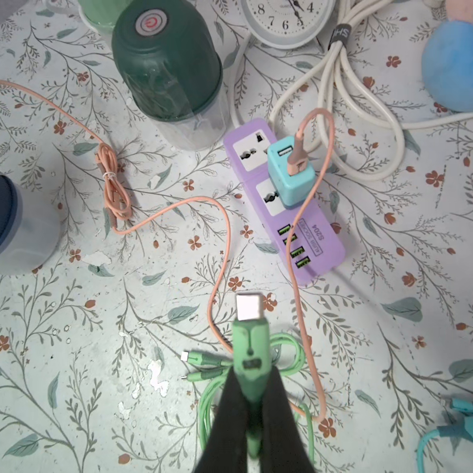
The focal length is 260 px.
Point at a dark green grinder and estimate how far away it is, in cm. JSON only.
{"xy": [168, 64], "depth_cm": 20.4}
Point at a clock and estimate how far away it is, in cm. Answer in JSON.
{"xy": [284, 23], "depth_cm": 29.9}
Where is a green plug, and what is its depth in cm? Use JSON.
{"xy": [253, 360], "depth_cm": 7.6}
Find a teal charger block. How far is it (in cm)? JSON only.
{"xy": [292, 186], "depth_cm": 19.9}
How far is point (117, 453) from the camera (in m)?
0.230
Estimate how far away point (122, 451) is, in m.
0.230
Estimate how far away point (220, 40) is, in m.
0.347
